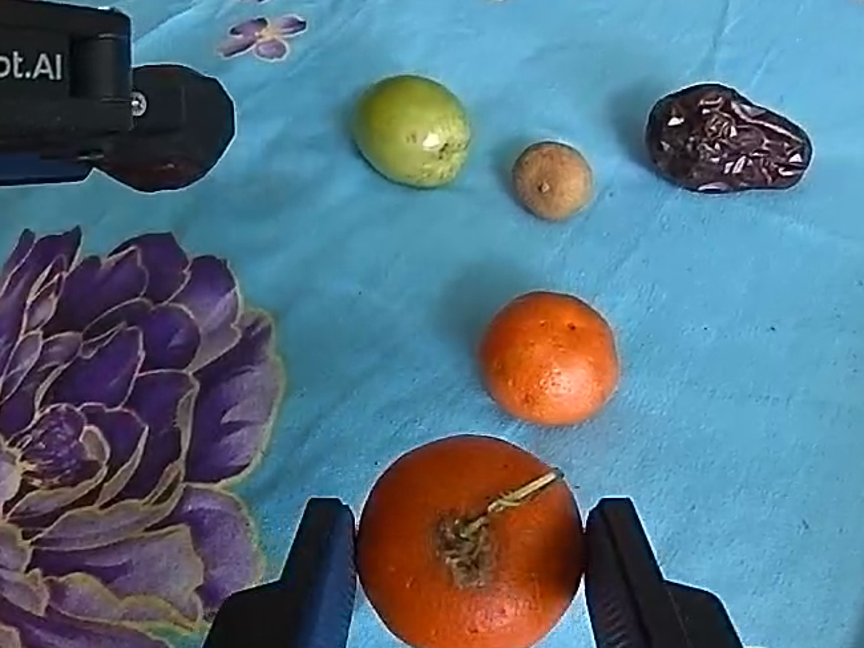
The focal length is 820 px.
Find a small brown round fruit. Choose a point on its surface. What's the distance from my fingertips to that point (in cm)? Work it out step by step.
Where the fingertips would meet: at (468, 536), depth ≈ 12.9 cm
Small brown round fruit: at (548, 182), depth ≈ 25.8 cm
Forward = object depth - fingertip depth = 25.8 - 12.9 = 12.9 cm
Right of the fingertips ≈ 2.7 cm
Down from the fingertips ≈ -7.8 cm
Straight-line distance = √(forward² + right² + down²) = √(12.9² + 2.7² + (-7.8)²) = 15.3 cm
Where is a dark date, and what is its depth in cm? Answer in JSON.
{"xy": [730, 141], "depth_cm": 25.1}
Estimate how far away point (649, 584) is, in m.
0.09
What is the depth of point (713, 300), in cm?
23.7
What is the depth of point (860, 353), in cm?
21.7
